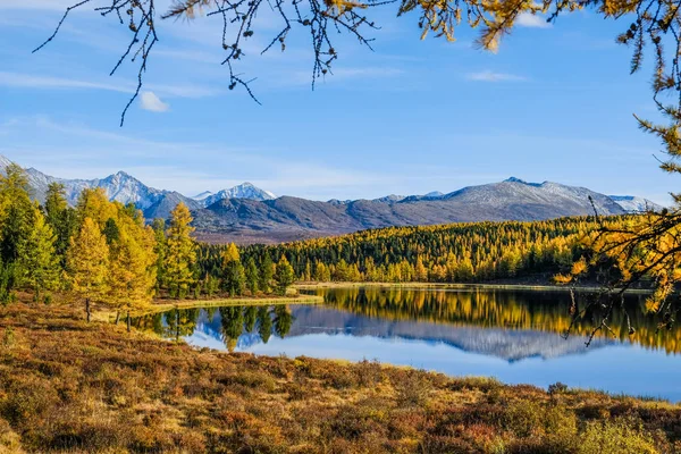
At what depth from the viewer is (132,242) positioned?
132ft

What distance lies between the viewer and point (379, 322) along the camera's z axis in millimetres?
62094

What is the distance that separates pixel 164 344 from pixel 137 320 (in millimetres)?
28776

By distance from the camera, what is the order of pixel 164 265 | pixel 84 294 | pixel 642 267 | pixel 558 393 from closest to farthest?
pixel 642 267, pixel 558 393, pixel 84 294, pixel 164 265

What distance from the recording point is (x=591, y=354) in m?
45.3

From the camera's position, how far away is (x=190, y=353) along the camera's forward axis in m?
27.0

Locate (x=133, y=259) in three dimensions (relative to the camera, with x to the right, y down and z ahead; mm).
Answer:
(-17024, 2659, 40250)

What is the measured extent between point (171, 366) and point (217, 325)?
3394cm

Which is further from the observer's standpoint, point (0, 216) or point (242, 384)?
point (0, 216)

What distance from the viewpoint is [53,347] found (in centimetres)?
2284

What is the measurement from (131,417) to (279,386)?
7469 millimetres

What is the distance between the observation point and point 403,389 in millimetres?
20797

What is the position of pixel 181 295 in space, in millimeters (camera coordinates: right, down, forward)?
(-22814, 9824, 70062)

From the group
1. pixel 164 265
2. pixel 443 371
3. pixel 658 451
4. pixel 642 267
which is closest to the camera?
pixel 642 267

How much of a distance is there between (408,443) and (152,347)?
18.9 meters

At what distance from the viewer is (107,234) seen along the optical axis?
5353 cm

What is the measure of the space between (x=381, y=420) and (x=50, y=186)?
63928mm

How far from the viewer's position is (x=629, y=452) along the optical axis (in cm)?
970

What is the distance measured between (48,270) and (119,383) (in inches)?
1422

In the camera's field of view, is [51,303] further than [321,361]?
Yes

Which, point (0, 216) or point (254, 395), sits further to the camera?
point (0, 216)

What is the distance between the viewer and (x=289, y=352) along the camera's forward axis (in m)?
39.3

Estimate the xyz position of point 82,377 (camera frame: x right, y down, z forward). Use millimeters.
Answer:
(-9252, 5388, 17547)
